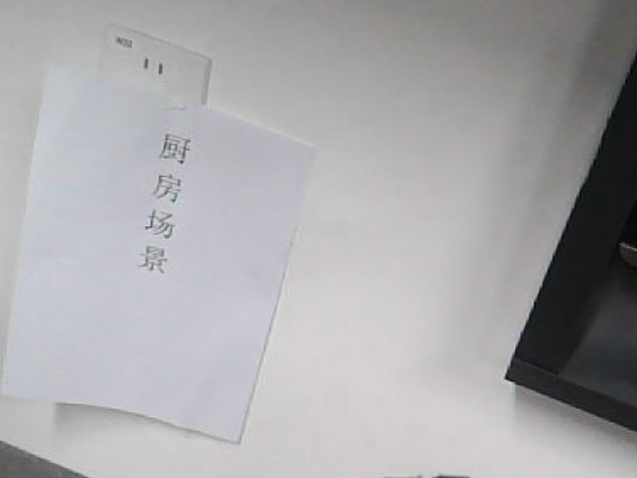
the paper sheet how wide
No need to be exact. 0.21 m
